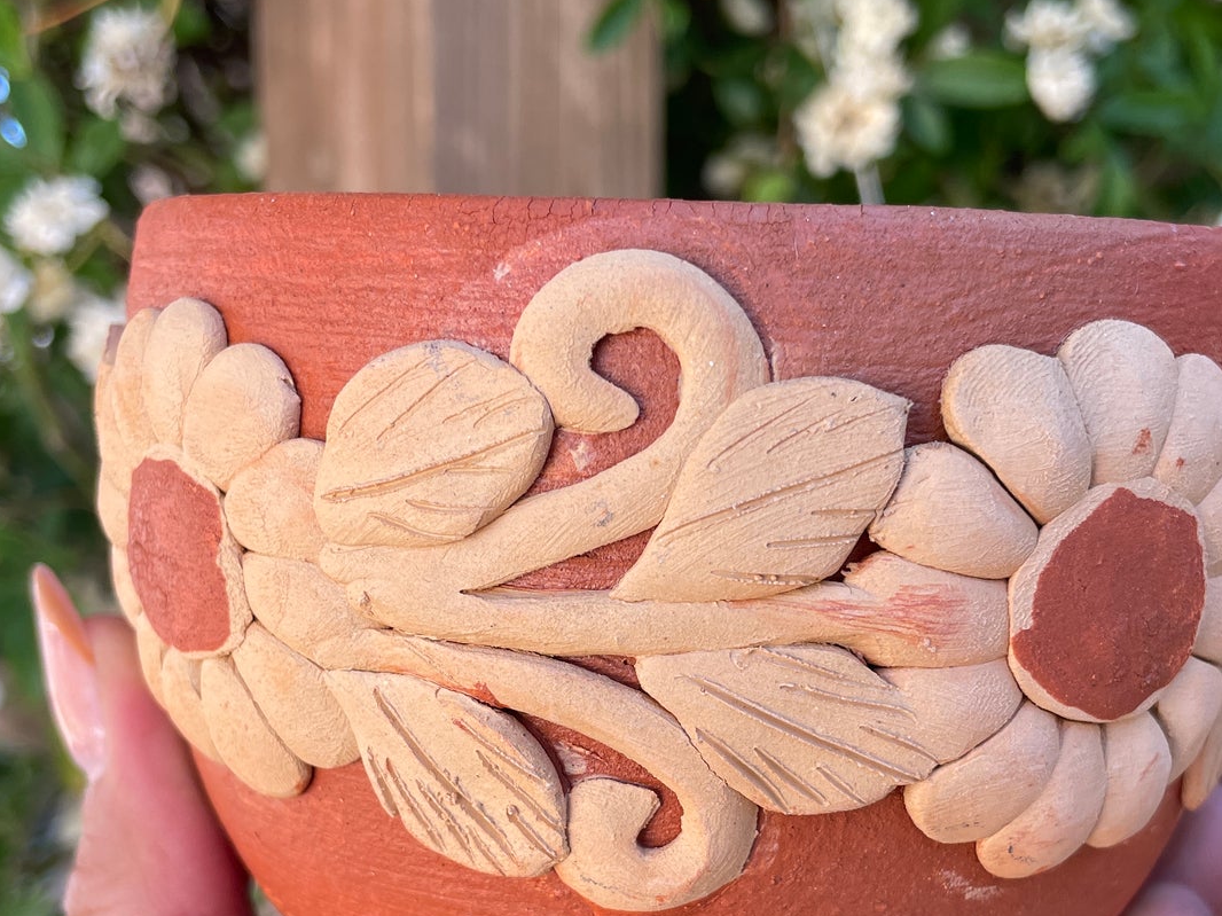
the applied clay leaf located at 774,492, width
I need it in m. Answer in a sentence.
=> From the image, the width of the applied clay leaf located at 774,492 is estimated at 0.020 metres.
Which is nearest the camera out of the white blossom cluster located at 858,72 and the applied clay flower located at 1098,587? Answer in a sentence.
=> For the white blossom cluster located at 858,72 versus the applied clay flower located at 1098,587, closer to the camera is the applied clay flower.
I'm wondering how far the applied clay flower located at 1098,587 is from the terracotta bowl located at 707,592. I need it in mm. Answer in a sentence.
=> distance from the terracotta bowl located at 707,592 to the applied clay flower located at 1098,587 is roughly 43 millimetres
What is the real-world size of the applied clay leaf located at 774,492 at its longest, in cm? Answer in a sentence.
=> The true length of the applied clay leaf located at 774,492, not its pixel size, is 3.5 centimetres.
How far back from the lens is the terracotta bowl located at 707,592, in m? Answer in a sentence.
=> The terracotta bowl located at 707,592 sits 0.212 metres from the camera.
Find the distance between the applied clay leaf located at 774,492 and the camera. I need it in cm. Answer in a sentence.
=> The depth of the applied clay leaf located at 774,492 is 20.9 centimetres.
